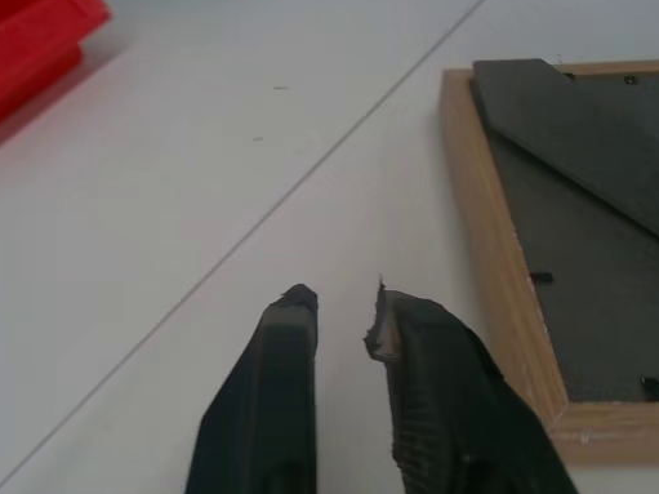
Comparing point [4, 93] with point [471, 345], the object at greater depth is point [4, 93].
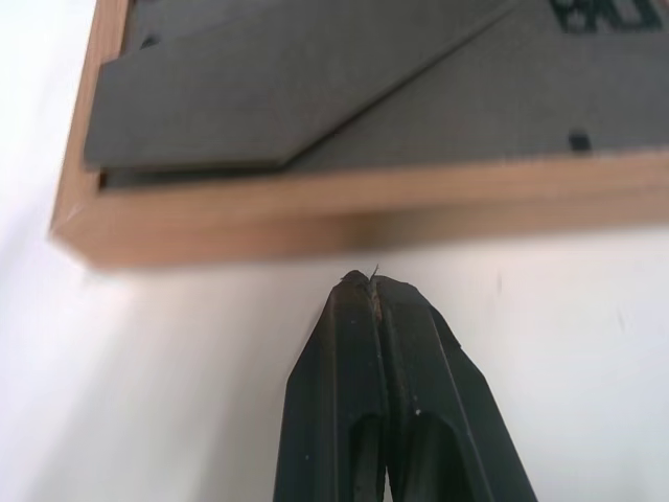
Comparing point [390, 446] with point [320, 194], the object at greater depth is point [320, 194].
